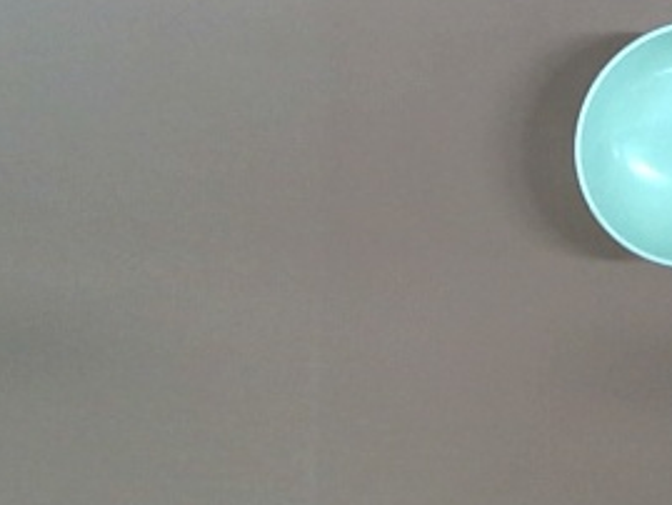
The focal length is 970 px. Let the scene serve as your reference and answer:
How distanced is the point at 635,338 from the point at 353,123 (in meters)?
0.216

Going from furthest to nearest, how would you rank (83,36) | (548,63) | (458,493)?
(458,493) → (83,36) → (548,63)

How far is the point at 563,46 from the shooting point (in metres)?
0.541

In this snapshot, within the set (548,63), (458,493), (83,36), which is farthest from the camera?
(458,493)

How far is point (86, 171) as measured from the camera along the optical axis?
1.972 ft

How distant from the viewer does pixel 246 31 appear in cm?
56.6

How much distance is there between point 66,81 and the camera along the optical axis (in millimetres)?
589

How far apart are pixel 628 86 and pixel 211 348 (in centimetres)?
29.7

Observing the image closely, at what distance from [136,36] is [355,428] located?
269 mm

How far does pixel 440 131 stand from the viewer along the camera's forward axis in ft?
1.850

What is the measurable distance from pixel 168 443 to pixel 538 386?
233 millimetres

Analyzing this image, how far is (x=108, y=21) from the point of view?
0.576 metres

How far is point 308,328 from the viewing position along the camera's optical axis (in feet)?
1.989

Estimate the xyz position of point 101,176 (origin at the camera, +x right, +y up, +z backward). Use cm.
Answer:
(-13.5, 4.6, -60.1)

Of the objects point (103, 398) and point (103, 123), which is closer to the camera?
point (103, 123)

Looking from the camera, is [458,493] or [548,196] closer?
[548,196]

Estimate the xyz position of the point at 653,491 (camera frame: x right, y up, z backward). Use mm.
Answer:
(202, -153, -601)

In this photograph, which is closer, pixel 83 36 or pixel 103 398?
pixel 83 36

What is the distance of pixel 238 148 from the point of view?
1.916 ft

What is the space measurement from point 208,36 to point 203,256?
0.428ft

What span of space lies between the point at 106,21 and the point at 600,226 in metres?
0.310

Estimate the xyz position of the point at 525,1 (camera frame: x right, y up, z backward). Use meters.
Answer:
(0.108, 0.144, -0.538)

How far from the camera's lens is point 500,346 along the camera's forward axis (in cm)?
59.2
